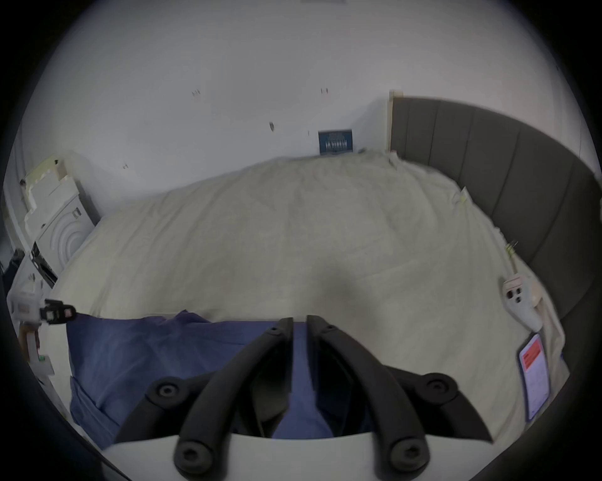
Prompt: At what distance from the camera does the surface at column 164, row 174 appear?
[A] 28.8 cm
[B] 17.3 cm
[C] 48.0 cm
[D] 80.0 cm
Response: [D]

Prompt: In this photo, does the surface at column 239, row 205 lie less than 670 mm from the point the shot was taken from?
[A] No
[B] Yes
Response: [B]

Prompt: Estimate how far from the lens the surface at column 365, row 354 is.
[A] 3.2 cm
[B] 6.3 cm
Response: [B]

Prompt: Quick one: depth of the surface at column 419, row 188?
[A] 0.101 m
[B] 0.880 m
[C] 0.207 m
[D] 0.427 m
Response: [D]

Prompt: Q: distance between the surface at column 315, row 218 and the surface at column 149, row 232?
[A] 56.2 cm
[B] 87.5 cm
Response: [A]

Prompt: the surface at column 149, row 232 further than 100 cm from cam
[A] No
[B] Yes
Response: [A]

